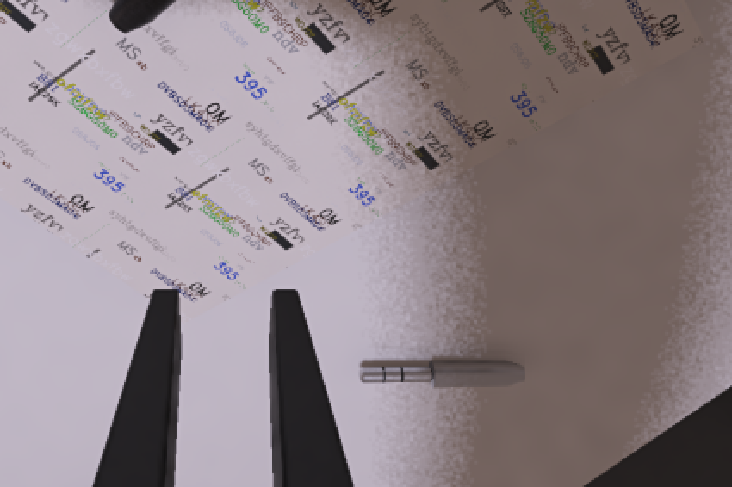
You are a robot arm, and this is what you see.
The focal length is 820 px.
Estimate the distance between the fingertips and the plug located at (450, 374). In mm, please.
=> 235
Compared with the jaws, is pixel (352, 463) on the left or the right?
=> right
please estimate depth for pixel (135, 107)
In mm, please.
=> 235
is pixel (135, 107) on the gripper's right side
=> no
